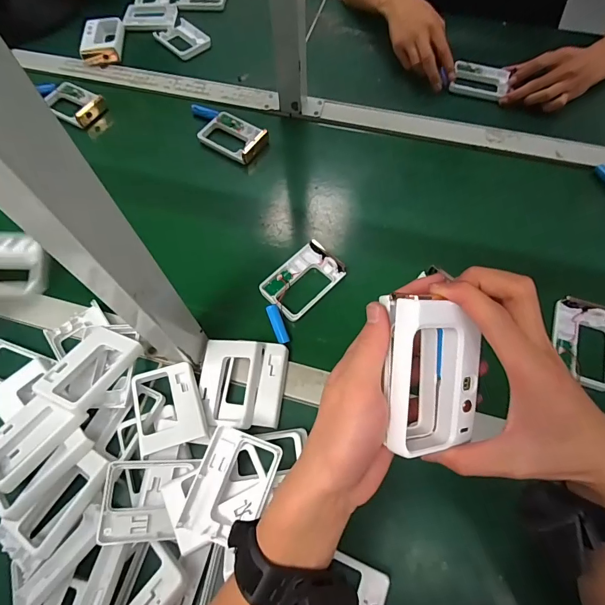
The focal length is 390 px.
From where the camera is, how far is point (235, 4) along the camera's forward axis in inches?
30.34

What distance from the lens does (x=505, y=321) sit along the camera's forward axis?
0.726ft

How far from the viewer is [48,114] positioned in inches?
7.16

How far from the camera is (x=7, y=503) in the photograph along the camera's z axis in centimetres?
36.7

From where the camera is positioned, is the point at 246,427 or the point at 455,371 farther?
the point at 246,427

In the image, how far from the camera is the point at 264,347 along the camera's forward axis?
0.452m

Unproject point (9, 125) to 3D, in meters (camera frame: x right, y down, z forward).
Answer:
(-0.125, -0.075, 0.166)

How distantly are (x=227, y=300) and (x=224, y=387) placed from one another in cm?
12.3

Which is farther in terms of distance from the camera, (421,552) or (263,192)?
(263,192)

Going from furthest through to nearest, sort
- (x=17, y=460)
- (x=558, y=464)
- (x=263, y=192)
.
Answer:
(x=263, y=192)
(x=17, y=460)
(x=558, y=464)

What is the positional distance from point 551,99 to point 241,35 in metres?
0.546

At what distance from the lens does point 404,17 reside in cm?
63.5

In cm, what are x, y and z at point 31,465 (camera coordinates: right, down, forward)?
(-26.1, 15.7, 37.6)

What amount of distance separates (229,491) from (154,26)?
0.829 meters

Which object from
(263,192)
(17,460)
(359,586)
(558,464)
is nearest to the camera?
(558,464)

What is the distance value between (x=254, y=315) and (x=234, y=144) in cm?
28.3

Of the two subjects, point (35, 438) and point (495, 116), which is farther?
point (495, 116)

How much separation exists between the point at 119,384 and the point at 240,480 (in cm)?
17.2

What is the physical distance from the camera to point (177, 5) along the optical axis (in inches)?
30.83

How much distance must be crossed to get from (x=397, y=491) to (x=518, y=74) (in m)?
0.641

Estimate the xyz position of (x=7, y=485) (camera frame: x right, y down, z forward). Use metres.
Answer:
(-0.277, 0.172, 0.366)

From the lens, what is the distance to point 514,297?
0.747 feet

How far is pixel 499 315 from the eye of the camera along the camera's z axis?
0.727 feet
